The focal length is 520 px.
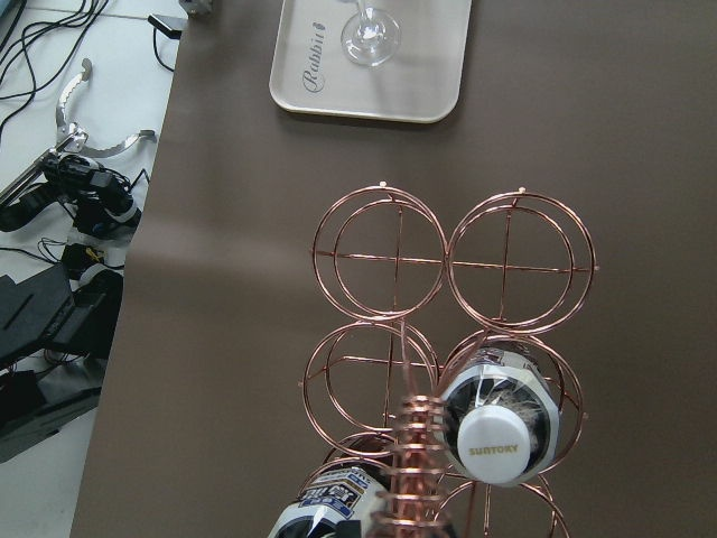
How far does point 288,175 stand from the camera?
0.608 m

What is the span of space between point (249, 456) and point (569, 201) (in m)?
0.447

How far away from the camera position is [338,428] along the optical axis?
57.0cm

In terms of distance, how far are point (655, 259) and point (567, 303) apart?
0.098m

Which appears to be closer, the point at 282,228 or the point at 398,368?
the point at 398,368

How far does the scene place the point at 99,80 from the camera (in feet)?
2.567

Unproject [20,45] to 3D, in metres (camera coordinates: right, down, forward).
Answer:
(-0.534, -0.358, 0.817)

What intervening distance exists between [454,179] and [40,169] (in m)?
0.598

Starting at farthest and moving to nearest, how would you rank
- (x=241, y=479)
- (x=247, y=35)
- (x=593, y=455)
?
(x=247, y=35), (x=241, y=479), (x=593, y=455)

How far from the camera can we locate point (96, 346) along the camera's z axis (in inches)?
24.99

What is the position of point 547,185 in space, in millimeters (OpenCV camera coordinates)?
(201, -92, 556)

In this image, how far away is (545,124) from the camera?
56.3cm

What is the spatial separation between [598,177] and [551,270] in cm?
11.1

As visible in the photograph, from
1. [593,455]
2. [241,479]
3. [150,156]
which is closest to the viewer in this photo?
[593,455]

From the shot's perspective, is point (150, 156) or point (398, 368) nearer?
point (398, 368)

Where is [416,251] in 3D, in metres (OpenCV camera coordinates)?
(0.063, -0.022, 0.574)

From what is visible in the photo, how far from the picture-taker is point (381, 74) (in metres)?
0.599

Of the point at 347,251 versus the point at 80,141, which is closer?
the point at 347,251

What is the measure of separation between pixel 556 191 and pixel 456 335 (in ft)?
0.613

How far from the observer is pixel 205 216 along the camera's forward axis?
2.035 feet

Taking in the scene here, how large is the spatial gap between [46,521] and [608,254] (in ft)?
2.664

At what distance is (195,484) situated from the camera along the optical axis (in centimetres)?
59.2

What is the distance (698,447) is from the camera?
50.7 cm
